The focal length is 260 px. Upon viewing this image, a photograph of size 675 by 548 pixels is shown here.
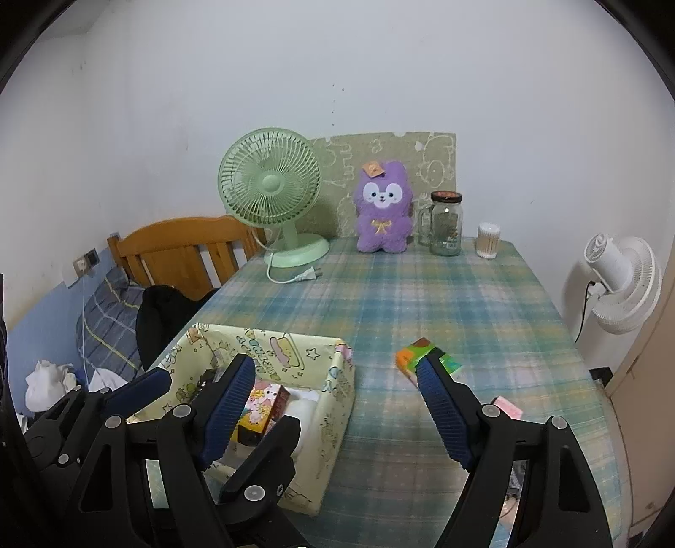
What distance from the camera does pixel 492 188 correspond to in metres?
0.54

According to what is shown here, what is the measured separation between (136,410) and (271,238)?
70.8 cm

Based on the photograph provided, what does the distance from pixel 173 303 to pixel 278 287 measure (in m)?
0.53

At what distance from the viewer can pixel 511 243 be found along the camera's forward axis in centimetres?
57.8

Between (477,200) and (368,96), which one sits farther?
(477,200)

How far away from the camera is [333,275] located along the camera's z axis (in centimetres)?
54.1

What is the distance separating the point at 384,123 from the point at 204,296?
0.89m

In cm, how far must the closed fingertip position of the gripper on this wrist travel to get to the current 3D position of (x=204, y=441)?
7.9

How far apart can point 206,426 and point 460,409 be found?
0.08m

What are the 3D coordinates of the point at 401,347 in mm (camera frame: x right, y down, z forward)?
(93, 80, 351)

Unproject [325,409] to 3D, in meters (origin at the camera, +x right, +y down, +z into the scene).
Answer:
(-0.008, 0.091, 0.183)

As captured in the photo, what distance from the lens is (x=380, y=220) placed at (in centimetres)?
56.5

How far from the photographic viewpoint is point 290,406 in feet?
0.82

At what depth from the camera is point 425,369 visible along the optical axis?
4.19 inches

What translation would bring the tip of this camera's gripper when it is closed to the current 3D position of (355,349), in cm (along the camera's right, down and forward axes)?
(2.6, 4.7, 23.2)

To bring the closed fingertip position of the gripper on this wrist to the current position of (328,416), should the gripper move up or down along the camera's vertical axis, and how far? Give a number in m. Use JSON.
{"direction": "down", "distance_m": 0.062}

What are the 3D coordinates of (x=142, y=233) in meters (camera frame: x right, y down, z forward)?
(-0.816, -0.240, 0.862)

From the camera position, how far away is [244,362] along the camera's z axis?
0.10m

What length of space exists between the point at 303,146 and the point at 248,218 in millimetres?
187

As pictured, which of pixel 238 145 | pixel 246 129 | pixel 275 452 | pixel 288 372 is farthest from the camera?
pixel 246 129

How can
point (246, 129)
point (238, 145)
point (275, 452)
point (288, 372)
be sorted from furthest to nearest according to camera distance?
1. point (246, 129)
2. point (238, 145)
3. point (288, 372)
4. point (275, 452)

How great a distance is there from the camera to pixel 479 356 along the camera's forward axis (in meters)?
0.31

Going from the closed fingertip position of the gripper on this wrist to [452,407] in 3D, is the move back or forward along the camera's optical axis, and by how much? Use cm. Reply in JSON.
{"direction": "back", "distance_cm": 5.2}

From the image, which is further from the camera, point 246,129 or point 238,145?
point 246,129

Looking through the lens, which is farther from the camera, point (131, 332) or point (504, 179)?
point (131, 332)

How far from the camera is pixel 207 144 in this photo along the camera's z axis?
635mm

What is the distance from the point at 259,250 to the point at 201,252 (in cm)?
30.8
